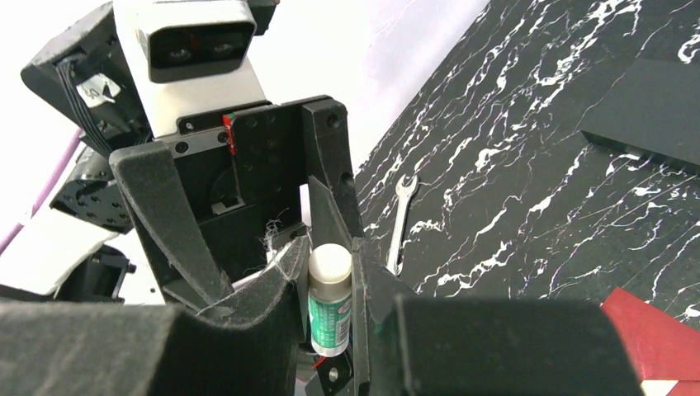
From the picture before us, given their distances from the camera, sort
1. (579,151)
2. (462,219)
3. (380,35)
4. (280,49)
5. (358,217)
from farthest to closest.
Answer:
1. (380,35)
2. (280,49)
3. (462,219)
4. (579,151)
5. (358,217)

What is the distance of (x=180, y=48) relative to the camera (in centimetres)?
14.5

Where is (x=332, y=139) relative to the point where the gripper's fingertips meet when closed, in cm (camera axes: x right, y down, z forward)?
(-0.2, -5.0, 4.1)

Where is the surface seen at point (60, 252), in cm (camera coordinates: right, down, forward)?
(-26.4, 4.7, 32.2)

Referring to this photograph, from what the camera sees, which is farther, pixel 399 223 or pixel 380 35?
pixel 380 35

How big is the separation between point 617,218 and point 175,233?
424 mm

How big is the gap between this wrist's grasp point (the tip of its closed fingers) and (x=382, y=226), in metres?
0.501

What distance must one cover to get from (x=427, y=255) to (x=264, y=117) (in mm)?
418

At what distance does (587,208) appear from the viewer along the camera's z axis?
403mm

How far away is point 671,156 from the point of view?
0.345m

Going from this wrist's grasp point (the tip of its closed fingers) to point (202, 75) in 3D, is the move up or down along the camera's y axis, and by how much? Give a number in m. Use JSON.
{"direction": "up", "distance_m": 0.077}

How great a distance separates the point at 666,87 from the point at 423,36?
1.501 feet

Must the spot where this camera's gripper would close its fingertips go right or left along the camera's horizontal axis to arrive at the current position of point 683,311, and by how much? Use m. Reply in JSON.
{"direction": "right", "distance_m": 0.300}

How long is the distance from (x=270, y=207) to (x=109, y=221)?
156 mm

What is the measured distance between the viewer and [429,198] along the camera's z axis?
58.9cm

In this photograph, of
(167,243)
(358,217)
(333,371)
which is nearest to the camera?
(167,243)

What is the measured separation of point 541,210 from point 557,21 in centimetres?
31.8

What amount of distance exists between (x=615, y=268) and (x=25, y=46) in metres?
0.836

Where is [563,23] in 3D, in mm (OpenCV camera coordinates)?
(322, -270, 536)

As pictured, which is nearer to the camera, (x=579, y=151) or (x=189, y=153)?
(x=189, y=153)

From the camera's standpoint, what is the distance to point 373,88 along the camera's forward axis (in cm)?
75.2

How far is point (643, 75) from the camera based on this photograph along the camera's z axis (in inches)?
15.57

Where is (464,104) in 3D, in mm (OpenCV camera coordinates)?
(198, -169, 621)

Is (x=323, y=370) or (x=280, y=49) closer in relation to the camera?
(x=323, y=370)

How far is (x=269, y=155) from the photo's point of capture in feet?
0.619

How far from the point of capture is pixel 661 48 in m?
0.417

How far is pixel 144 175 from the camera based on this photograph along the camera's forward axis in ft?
0.466
